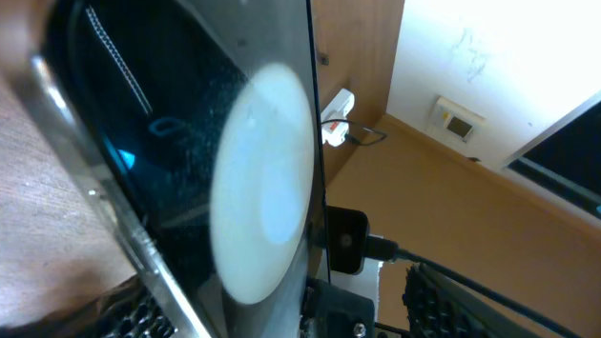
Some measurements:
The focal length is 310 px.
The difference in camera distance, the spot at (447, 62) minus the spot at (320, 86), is 12.8 centimeters.
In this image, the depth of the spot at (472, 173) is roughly 91.5 centimeters.
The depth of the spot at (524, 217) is 84.3 centimeters.
